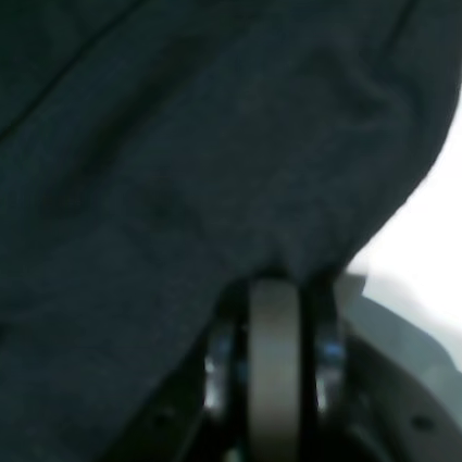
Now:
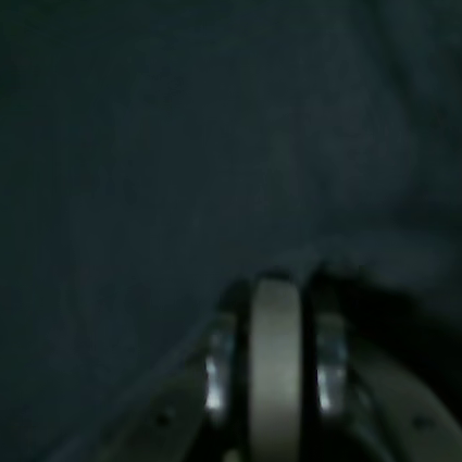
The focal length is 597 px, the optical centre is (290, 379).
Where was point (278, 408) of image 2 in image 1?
moved
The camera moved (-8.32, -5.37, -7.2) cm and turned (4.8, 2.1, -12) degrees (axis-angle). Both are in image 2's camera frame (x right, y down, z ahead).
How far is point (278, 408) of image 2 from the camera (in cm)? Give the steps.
In image 1: it moved, so can't triangulate
Depth by eye ≈ 9.3 cm
